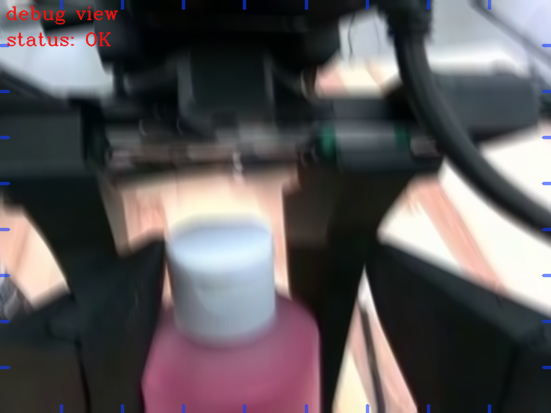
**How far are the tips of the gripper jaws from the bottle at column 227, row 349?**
That's about 2.6 centimetres.

